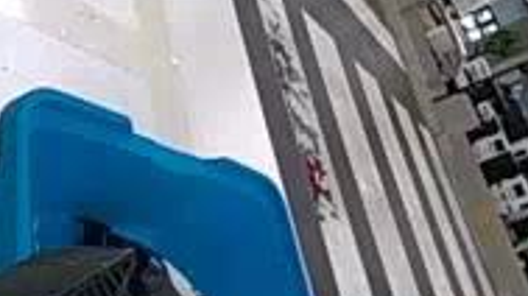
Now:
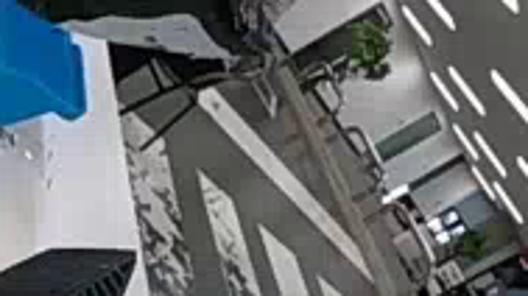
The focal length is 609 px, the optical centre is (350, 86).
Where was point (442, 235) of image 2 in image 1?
[474, 32]
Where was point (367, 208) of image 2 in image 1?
[404, 1]
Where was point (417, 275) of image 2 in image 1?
[447, 67]
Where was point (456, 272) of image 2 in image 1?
[485, 67]
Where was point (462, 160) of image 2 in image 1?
out of view
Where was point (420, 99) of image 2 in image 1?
out of view
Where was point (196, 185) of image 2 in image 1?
out of view
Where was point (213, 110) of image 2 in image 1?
out of view
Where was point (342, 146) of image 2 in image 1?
out of view
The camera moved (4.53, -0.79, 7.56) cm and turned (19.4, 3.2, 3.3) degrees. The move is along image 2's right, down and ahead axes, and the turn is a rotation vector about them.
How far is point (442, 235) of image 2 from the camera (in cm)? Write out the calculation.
In image 1: (474, 32)
Lens distortion: small
Without the rotation = (474, 32) rotated by (-19.4, -3.2, -3.3) degrees = (444, 235)
Shift in x = 444 - 442 = 2 px, too small to triangulate
Depth ~ 750.4 cm
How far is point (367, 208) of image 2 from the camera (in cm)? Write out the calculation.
In image 1: (404, 1)
Lens distortion: small
Without the rotation = (404, 1) rotated by (-19.4, -3.2, -3.3) degrees = (371, 207)
Shift in x = 371 - 367 = 4 px, too small to triangulate
Depth ~ 742.7 cm
